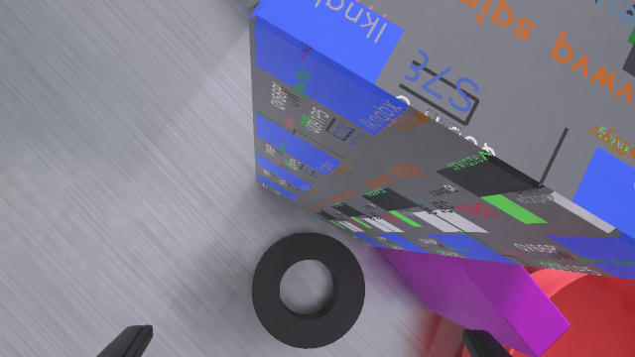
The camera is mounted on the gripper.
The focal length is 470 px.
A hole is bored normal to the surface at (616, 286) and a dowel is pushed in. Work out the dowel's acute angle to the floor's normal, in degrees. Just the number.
76
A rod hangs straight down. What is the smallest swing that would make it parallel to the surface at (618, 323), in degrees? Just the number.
90
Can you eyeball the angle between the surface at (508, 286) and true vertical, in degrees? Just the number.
90
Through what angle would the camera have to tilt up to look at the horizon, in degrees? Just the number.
80
